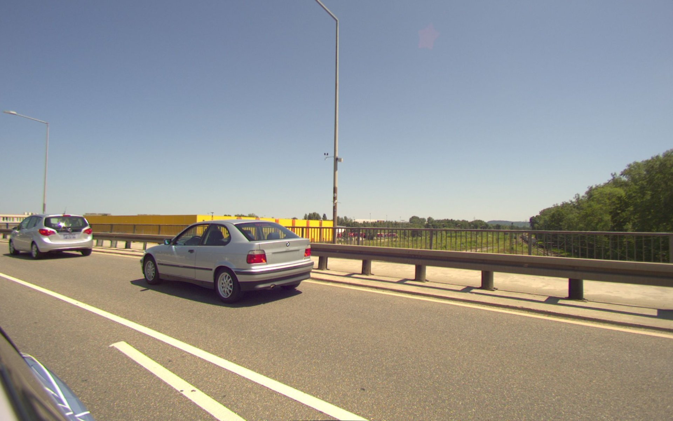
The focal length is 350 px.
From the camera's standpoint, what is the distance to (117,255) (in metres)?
13.5

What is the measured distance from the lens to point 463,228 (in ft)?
30.3

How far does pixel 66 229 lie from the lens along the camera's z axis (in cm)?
1204

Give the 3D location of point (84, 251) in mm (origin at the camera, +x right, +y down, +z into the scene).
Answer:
(-9136, 1508, 12948)

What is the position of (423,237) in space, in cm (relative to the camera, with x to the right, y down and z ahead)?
(268, 79, 1015)

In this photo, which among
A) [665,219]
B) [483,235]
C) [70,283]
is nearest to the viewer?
[70,283]

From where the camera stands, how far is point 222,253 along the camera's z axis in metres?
5.79

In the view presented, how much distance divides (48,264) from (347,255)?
10.0 metres

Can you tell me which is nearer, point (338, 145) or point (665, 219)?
point (338, 145)

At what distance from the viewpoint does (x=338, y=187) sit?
495 inches

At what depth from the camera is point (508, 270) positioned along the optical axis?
5.86 meters

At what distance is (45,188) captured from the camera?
1043 inches

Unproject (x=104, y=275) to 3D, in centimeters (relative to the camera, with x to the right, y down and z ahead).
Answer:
(-569, 161, 878)

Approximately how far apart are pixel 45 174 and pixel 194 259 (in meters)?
28.0

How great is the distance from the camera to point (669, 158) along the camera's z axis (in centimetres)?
6157

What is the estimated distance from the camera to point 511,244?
27.9 ft

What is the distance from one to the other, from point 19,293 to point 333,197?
338 inches

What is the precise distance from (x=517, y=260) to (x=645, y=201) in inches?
3428

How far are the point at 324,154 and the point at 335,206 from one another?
1.91m

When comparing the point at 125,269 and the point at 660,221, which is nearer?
the point at 125,269

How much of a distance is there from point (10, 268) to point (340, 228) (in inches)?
389

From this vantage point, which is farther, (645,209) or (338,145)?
(645,209)

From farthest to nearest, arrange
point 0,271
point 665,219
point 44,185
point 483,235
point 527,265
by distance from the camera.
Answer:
point 665,219 → point 44,185 → point 0,271 → point 483,235 → point 527,265
